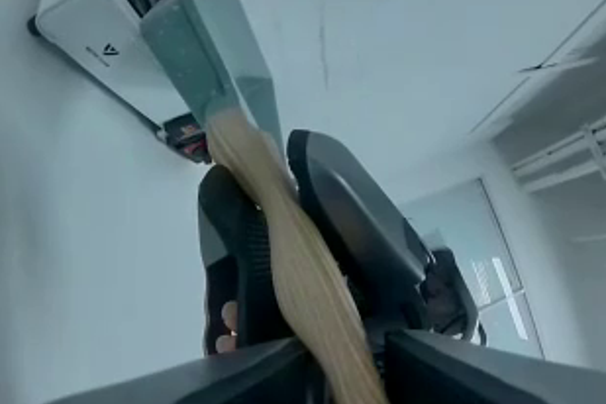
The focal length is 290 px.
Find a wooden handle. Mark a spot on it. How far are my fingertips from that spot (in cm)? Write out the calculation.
Where the fingertips would meet: at (363, 332), depth ≈ 11.0 cm
Wooden handle: at (308, 283), depth ≈ 9.1 cm
Ahead = object depth − fingertip depth = 9.1 − 11.0 = -1.9 cm
Right of the fingertips ≈ -1.9 cm
Down from the fingertips ≈ -2.6 cm
Straight-line distance = √(ahead² + right² + down²) = √((-1.9)² + (-1.9)² + (-2.6)²) = 3.7 cm
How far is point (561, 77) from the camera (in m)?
1.422
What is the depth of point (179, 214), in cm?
38.4
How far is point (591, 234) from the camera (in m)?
2.051
